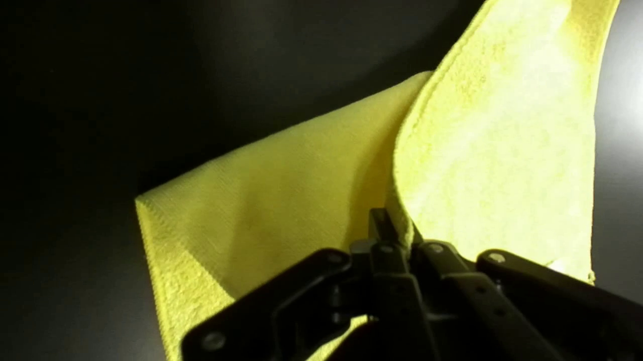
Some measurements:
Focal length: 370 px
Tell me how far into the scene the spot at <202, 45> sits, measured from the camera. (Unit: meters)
0.205 m
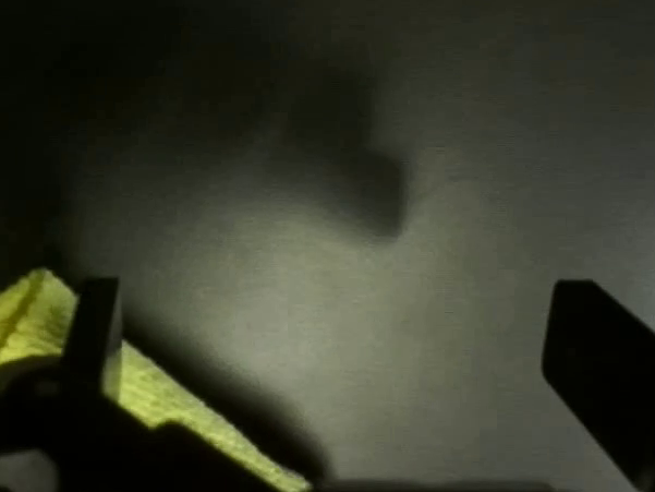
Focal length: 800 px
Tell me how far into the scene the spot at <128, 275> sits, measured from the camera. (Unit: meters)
0.182 m
